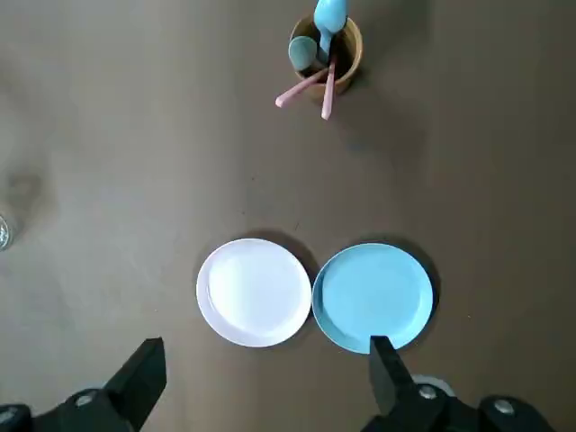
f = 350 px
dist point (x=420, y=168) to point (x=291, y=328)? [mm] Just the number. 318
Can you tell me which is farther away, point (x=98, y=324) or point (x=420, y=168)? point (x=98, y=324)
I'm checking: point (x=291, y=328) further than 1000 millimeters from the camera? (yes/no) no
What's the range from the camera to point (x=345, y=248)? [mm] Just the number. 539
